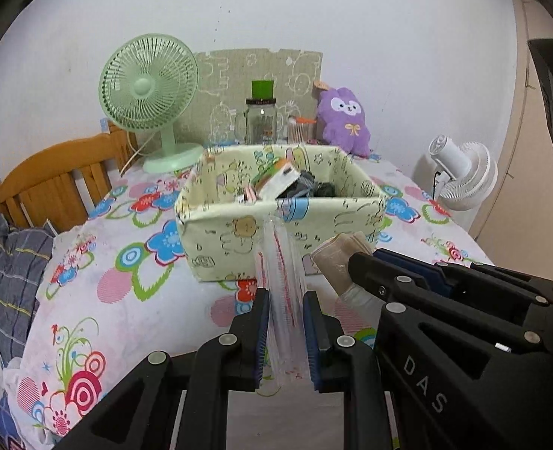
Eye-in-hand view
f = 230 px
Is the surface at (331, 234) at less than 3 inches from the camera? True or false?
False.
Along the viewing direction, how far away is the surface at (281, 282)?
5.3 inches.
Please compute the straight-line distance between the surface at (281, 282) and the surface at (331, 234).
3.8 inches.
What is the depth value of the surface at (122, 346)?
6.7 inches.
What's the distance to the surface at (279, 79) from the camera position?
22.3 inches.
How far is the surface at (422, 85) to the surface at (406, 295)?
34.6 inches.
